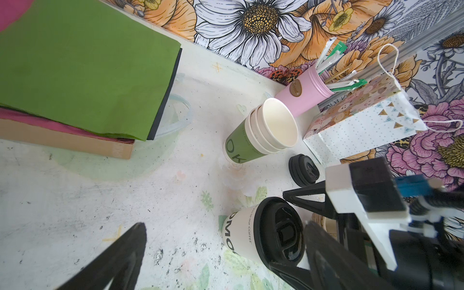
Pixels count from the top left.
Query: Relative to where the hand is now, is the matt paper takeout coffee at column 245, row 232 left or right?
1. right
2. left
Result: 1
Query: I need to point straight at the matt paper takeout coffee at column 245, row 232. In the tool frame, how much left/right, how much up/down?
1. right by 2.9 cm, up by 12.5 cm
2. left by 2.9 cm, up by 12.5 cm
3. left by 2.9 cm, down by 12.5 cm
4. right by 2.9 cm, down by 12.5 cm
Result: 4
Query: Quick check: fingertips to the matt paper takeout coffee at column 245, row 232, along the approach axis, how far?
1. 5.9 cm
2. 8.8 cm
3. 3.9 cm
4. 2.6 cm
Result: 2
